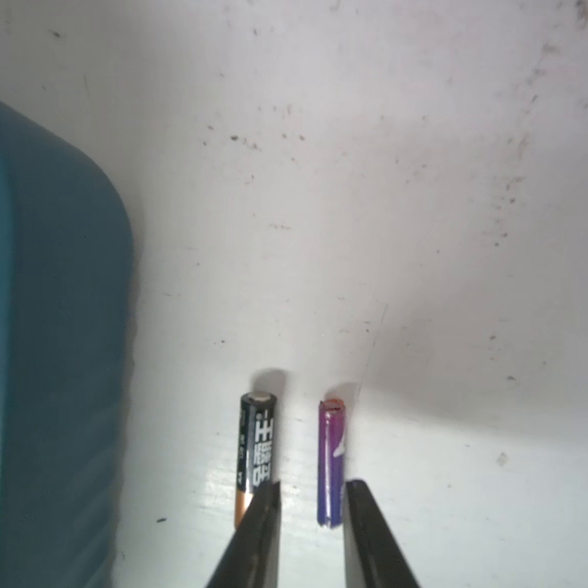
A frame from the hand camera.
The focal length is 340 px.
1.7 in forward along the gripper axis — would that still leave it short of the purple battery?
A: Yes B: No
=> B
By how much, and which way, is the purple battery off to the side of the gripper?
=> Right: 0.3 in.
